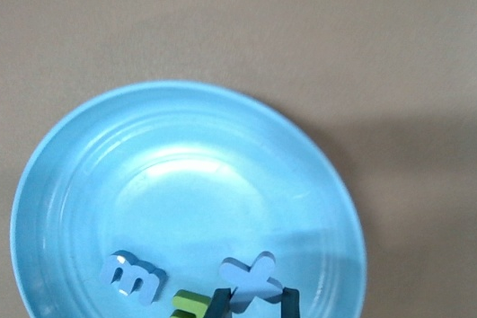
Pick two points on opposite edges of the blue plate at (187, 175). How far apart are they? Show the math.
Real size ≈ 18.8 cm
Opposite edges: (10, 228), (353, 205)
Apparent size = √((353 − 10)² + (228 − 205)²) = 344 px
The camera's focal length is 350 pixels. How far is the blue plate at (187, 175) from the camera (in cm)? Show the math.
Distance from the camera = focal length × real size ÷ apparent size = 350 × 18.8 ÷ 344 = 19.1 cm
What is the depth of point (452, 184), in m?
0.191
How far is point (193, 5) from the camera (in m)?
0.186
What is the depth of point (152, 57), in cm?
19.4
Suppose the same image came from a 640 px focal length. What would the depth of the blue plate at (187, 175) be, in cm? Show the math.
Distance from the camera = focal length × real size ÷ apparent size = 640 × 18.8 ÷ 344 = 35.0 cm
